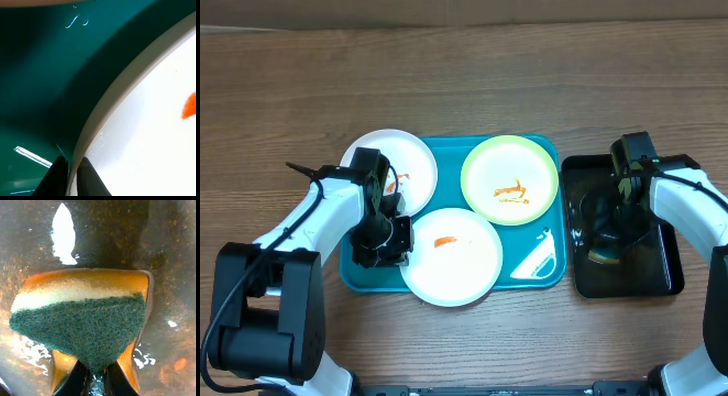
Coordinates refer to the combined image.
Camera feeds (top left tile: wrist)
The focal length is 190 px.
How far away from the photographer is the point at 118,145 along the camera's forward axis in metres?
0.105

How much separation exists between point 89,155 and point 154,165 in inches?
2.04

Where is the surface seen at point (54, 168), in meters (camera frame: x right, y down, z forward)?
(-0.018, 0.029, 0.075)

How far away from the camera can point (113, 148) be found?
0.104m

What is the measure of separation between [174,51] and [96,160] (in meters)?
0.067

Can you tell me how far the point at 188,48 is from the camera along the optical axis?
9.0 centimetres

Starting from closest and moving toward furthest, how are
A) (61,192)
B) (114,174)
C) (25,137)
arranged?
(61,192), (25,137), (114,174)

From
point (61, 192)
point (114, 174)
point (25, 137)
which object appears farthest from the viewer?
point (114, 174)

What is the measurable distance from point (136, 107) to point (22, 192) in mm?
93

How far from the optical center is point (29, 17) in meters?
0.061

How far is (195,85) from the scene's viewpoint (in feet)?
0.344

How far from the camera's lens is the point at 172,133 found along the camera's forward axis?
0.388ft

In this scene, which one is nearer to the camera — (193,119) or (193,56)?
(193,56)

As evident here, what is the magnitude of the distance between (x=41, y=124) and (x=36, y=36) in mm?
41

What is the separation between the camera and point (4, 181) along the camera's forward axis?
108mm

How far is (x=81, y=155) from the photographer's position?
0.313 ft

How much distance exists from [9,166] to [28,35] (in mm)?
76

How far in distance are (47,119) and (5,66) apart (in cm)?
3.2

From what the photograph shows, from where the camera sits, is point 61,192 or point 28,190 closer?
point 61,192

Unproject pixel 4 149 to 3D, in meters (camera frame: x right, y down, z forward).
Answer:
(-0.048, 0.027, 0.092)

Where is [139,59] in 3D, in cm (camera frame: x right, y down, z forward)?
(1.8, -1.7, 8.7)

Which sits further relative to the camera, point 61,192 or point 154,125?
point 154,125

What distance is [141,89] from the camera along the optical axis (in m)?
0.092
